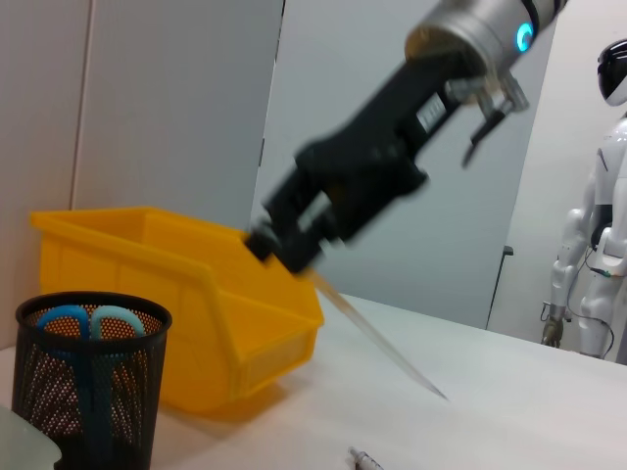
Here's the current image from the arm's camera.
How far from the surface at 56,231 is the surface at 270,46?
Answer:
~483 mm
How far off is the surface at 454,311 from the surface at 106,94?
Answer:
~623 mm
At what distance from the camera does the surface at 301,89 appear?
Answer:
~885 mm
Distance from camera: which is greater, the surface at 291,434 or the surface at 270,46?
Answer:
the surface at 270,46
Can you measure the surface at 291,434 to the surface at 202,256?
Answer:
~201 mm
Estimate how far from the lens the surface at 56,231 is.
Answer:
~482 mm
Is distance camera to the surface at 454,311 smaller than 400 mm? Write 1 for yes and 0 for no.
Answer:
0
